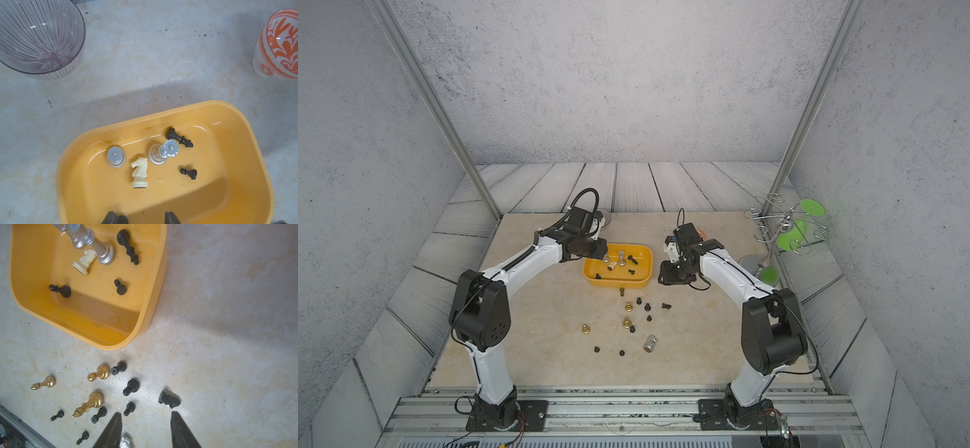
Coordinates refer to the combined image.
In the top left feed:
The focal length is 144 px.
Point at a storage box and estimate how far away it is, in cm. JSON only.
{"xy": [246, 154], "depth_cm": 19.5}
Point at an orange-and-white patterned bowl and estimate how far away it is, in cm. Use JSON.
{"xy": [291, 43], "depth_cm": 25.9}
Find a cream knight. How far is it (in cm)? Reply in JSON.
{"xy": [140, 171], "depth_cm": 20.5}
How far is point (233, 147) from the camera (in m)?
0.212
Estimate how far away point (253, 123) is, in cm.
26.1
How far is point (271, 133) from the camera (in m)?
0.263
